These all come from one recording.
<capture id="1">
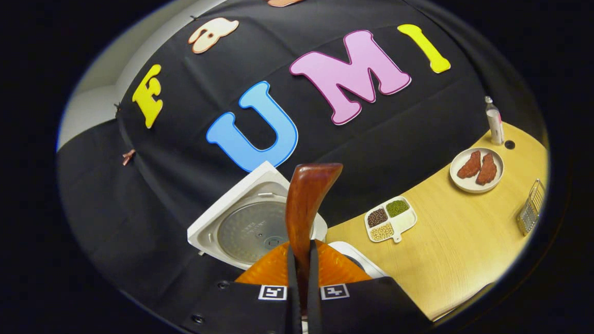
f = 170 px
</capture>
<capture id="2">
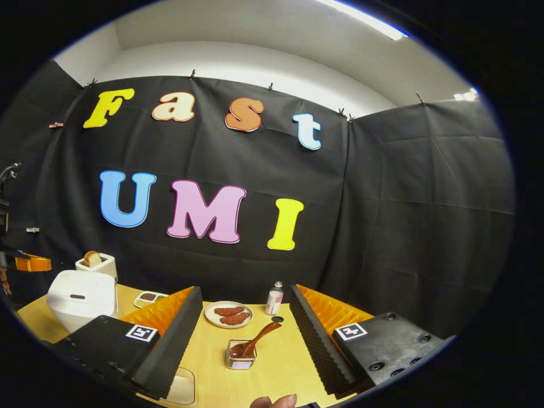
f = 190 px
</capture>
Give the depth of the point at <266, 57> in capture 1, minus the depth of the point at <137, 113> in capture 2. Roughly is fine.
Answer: -208 mm.
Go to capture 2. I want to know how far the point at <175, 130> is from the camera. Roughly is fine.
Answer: 764 mm.
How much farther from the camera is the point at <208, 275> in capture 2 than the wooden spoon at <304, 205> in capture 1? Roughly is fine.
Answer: 705 mm.
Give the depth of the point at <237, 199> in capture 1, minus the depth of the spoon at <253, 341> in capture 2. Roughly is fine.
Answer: -155 mm.
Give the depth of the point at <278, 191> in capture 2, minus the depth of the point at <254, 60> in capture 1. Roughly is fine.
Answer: 485 mm.
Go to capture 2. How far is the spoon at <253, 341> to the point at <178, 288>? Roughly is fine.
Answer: 583 mm.
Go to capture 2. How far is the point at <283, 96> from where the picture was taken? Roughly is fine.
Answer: 1056 mm.
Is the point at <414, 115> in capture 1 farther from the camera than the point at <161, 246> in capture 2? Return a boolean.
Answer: False
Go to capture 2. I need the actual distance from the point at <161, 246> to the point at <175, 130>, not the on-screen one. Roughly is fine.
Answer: 675 mm.
